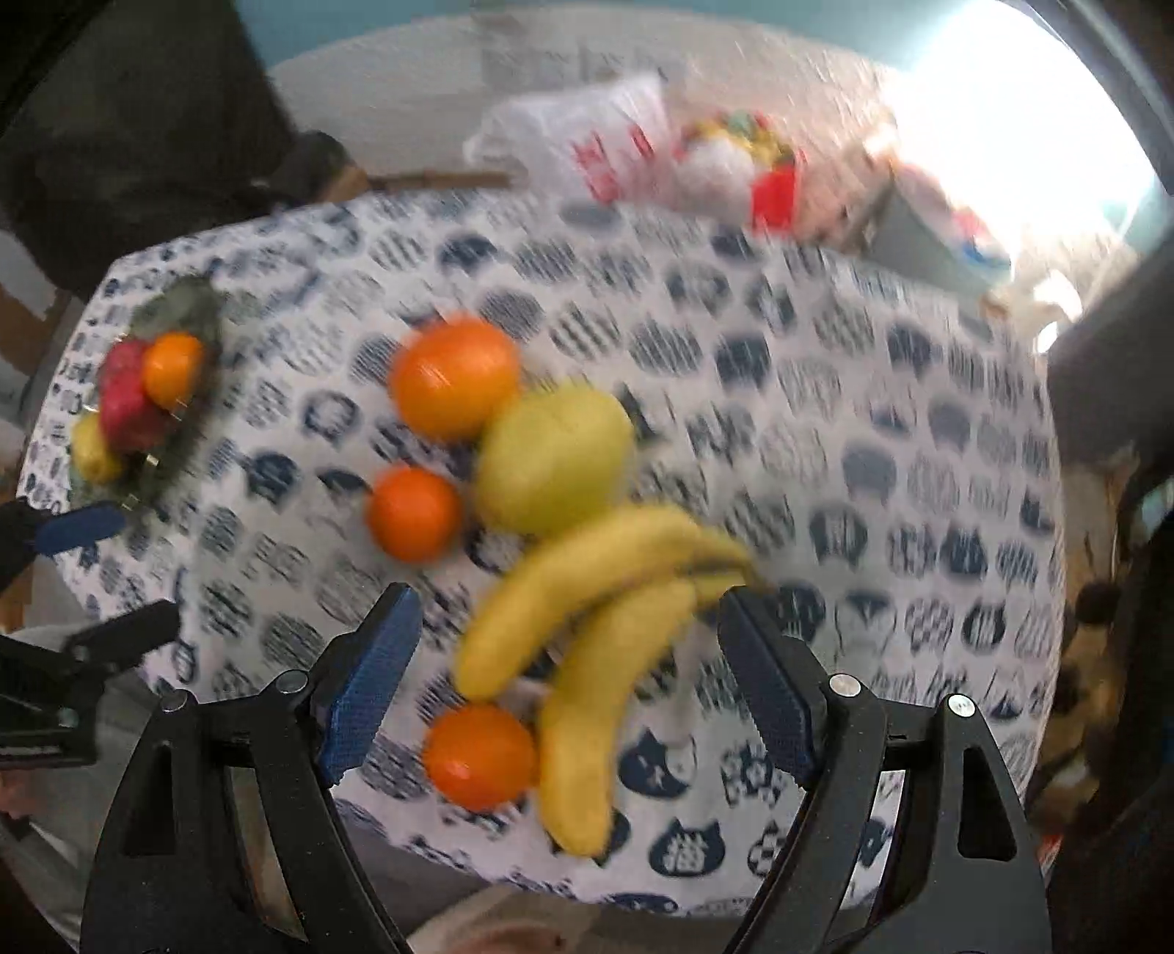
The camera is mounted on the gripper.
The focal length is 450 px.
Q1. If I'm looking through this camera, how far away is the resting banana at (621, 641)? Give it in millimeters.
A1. approximately 187 millimeters

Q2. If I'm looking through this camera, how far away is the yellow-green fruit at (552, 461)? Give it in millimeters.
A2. approximately 183 millimeters

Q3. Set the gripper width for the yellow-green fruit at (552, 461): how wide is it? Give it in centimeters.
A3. approximately 6.6 centimeters

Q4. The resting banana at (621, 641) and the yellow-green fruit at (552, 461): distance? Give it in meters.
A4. approximately 0.083 meters

